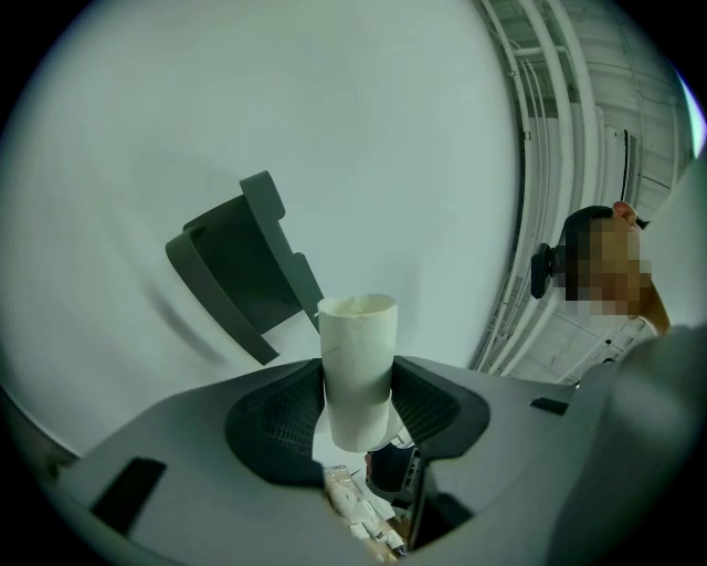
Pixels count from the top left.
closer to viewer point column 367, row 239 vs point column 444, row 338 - point column 367, row 239
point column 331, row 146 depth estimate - 17 centimeters
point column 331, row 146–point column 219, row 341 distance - 29 centimeters
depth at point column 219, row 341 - 18 centimeters
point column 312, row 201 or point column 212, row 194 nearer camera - point column 212, row 194
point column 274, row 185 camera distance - 16 centimeters
